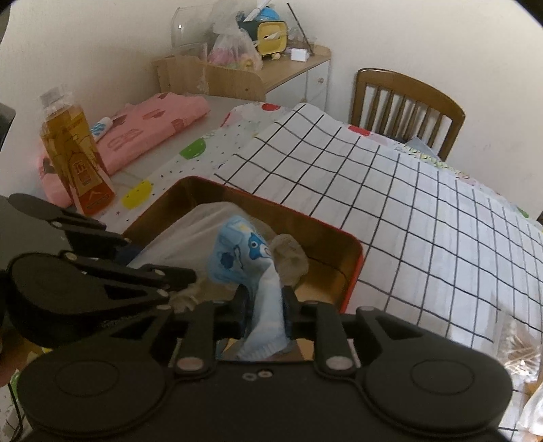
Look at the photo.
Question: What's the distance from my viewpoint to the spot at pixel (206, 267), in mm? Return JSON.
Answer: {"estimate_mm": 178}

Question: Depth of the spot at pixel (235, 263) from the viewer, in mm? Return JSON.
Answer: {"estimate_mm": 148}

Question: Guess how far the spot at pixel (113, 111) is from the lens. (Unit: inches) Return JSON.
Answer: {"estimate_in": 20.4}

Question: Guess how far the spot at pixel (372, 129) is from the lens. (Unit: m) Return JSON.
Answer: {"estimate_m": 0.947}

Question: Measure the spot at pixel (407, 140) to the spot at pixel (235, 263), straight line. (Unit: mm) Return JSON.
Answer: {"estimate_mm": 1001}

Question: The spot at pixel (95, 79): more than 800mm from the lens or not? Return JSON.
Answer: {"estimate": false}

